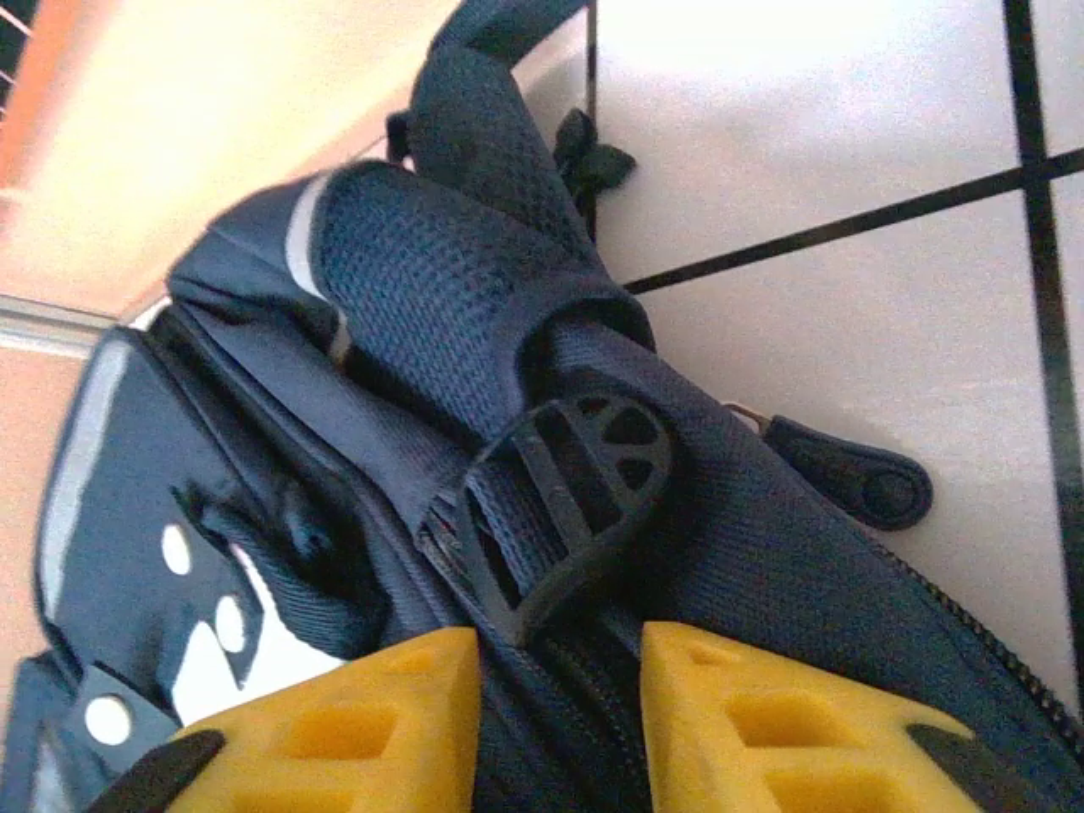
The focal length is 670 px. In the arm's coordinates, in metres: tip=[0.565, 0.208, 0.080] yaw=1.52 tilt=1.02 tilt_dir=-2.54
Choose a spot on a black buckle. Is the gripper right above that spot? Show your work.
Black buckle: pixel (568, 492)
Spot straight below the gripper: (585, 658)
Offset right in the picture ~ 0.005 m, after correcting for the viewing angle (in raw pixels, the point is left of the landing spot)
Offset up in the picture ~ 0.022 m
Picture right, in the arm's axes = (cos(yaw), sin(yaw)) = (cos(1.52), sin(1.52)) = (0.051, 0.999)
Picture up, in the arm's axes = (-sin(yaw), cos(yaw)) = (-0.999, 0.051)
Move = offset right * picture right + offset up * picture up = 0.005 * (0.051, 0.999) + 0.022 * (-0.999, 0.051) = (-0.022, 0.006) m
Target = tip + move = (0.565, 0.208) + (-0.022, 0.006) = (0.543, 0.214) m
Length of the move = sqrt((-0.022)**2 + 0.006**2) = 0.023 m
Lined up (within 0.02 m)? 0.023 >= 0.02, so no
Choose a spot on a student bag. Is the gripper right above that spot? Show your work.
Student bag: pixel (763, 525)
Spot straight below the gripper: (585, 658)
Offset right in the picture ~ 0.024 m
Offset up in the picture ~ 0.017 m
Picture right, in the arm's axes = (cos(yaw), sin(yaw)) = (cos(1.52), sin(1.52)) = (0.051, 0.999)
Picture up, in the arm's axes = (-sin(yaw), cos(yaw)) = (-0.999, 0.051)
Move = offset right * picture right + offset up * picture up = 0.024 * (0.051, 0.999) + 0.017 * (-0.999, 0.051) = (-0.016, 0.025) m
Target = tip + move = (0.565, 0.208) + (-0.016, 0.025) = (0.549, 0.233) m
Length of the move = sqrt((-0.016)**2 + 0.025**2) = 0.030 m
Lined up (within 0.02 m)? 0.030 >= 0.02, so no
